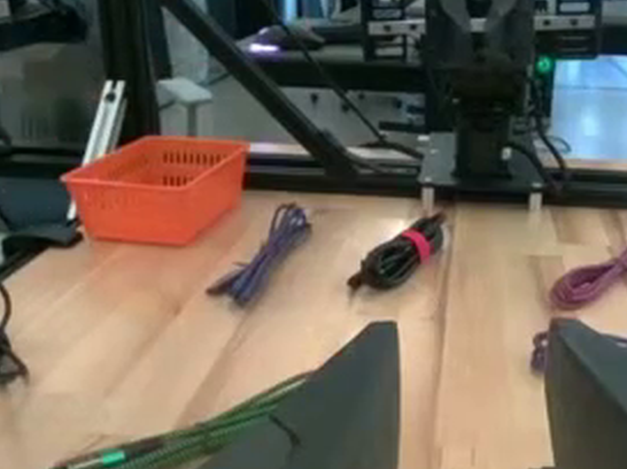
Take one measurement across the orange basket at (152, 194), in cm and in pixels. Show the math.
True span ≈ 15.4 cm
Opposite edges: (67, 185), (239, 195)
Apparent span = √((239 - 67)² + (195 - 185)²) = 172 px
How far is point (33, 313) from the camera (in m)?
0.513
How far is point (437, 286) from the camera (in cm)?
56.9
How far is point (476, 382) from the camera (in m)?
0.446
